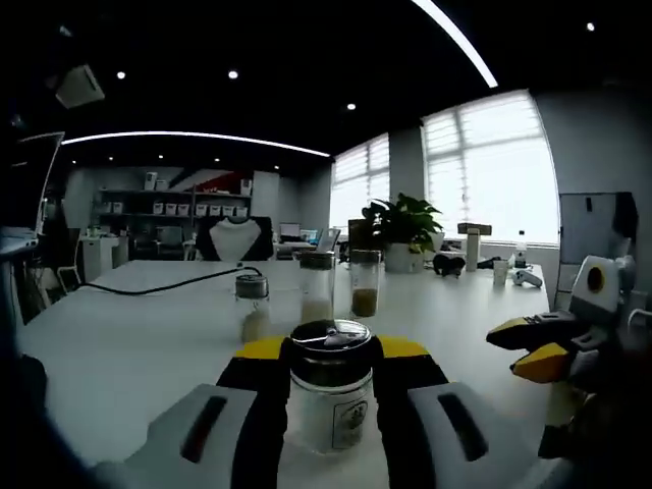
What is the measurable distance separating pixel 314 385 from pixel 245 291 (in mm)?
182

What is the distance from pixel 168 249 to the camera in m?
3.20

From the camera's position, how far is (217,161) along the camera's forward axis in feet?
14.71

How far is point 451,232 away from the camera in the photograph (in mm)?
2271

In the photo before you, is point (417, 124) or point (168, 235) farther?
point (168, 235)

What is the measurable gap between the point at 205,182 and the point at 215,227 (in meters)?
4.29

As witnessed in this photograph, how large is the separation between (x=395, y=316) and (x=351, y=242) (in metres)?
0.81

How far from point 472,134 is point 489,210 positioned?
0.95m

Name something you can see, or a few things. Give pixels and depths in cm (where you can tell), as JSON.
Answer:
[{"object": "upright seasoning bottle", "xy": [329, 397], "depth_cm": 8.8}, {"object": "white table", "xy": [122, 351]}]

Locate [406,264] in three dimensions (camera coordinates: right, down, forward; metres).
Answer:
(0.326, 0.092, 0.904)

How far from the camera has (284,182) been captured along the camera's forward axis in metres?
5.40

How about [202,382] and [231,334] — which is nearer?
[202,382]

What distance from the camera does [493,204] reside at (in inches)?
70.94

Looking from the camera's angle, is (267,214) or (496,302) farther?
(267,214)

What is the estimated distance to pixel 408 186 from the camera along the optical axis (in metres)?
2.78

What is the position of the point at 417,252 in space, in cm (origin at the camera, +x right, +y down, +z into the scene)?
(37.0, 3.9, 89.4)

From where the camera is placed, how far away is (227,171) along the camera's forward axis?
4.70 m

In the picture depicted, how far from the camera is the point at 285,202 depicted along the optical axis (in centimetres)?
538.5
